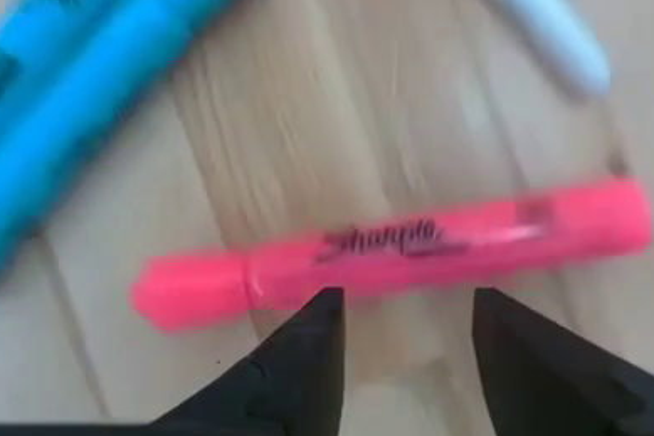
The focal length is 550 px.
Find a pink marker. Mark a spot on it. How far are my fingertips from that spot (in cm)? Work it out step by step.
Where the fingertips would meet: pixel (409, 304), depth ≈ 10.9 cm
Pink marker: pixel (395, 270), depth ≈ 12.6 cm
Ahead = object depth − fingertip depth = 12.6 − 10.9 = 1.7 cm
Right of the fingertips ≈ -0.2 cm
Down from the fingertips ≈ -0.5 cm
Total distance = √(ahead² + right² + down²) = √(1.7² + (-0.2)² + (-0.5)²) = 1.8 cm
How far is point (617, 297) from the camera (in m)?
0.140
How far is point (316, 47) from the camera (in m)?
0.143
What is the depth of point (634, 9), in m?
0.140
